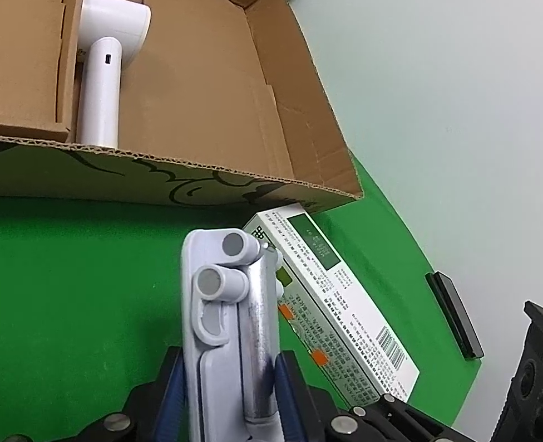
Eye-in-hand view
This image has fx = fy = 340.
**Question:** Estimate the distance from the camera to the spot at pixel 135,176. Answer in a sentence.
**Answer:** The depth is 0.175 m.

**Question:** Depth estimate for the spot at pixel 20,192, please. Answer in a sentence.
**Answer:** I'd estimate 0.152 m.

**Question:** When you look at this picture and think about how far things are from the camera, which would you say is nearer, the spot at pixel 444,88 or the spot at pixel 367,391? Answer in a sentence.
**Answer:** The closer one is the spot at pixel 367,391.

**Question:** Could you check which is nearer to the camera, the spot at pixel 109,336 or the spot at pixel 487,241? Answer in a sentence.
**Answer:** That's the spot at pixel 109,336.

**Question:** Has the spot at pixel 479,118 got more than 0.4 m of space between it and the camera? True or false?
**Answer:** True

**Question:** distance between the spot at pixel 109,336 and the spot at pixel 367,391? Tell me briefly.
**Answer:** Roughly 0.176 m.

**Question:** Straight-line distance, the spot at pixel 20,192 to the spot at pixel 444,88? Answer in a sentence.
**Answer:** It comes to 0.759 m.

